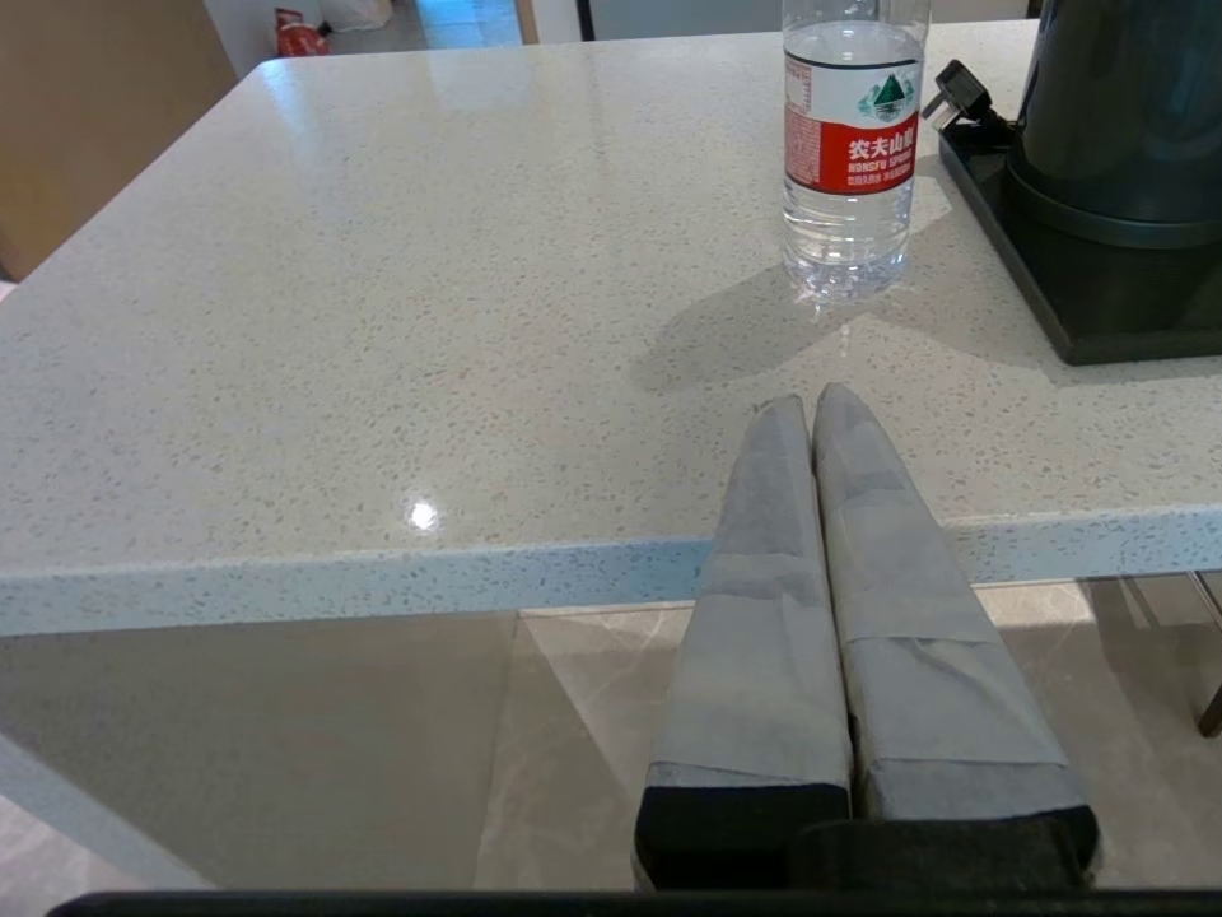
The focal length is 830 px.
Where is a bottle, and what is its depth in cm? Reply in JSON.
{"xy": [853, 40], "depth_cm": 34.8}
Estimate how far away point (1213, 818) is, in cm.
110.2
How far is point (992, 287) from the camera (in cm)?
44.2
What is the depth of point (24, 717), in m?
0.415
